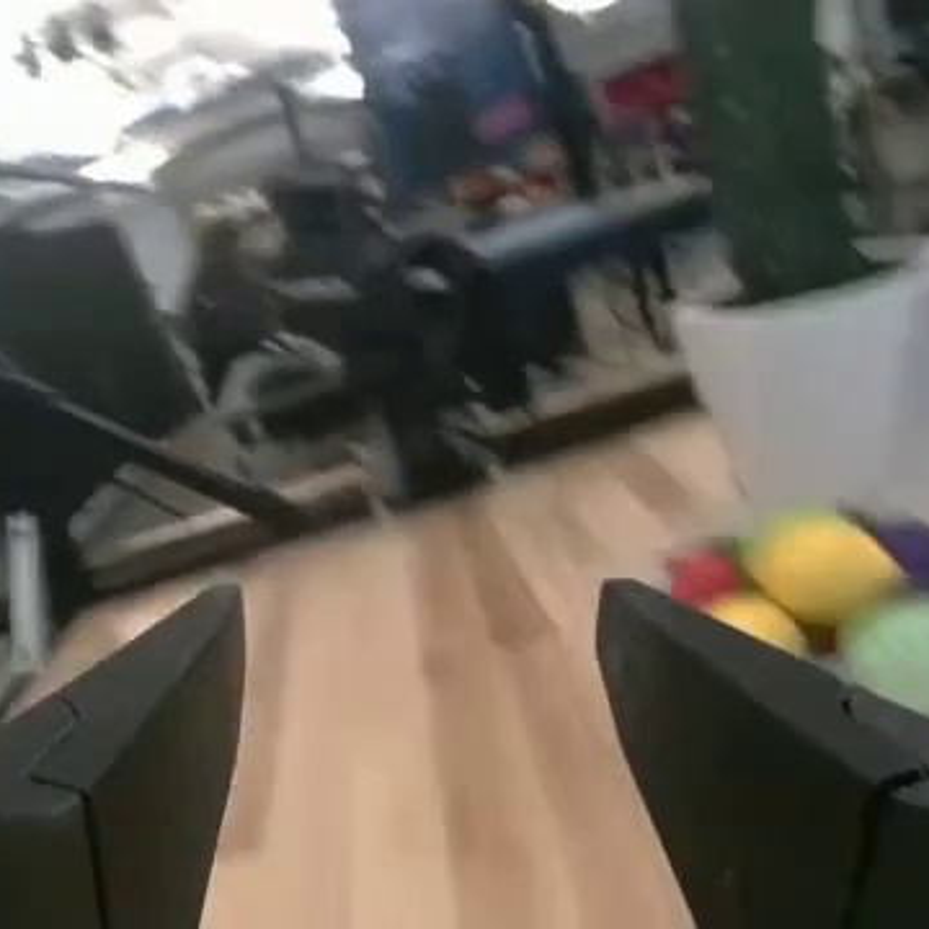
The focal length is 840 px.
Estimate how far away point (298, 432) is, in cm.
117.1
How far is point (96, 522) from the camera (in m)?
0.808
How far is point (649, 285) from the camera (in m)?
1.437
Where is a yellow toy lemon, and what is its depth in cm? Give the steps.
Location: (819, 566)
Opposite edges: (777, 522), (862, 608)
Apparent size = √((862 - 777)² + (608 - 522)²) = 121 px
Actual size ≈ 4.8 cm
Distance from the camera = focal length · actual size / apparent size = 840 · 4.8 / 121 = 33.3 cm
